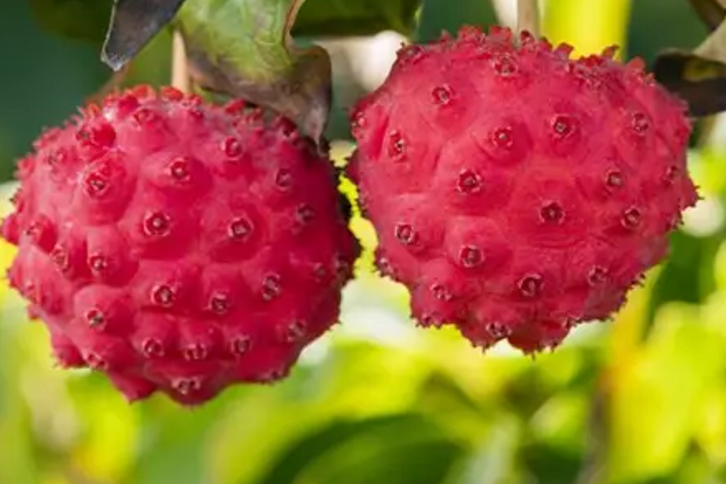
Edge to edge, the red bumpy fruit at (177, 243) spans 0.9 inches.
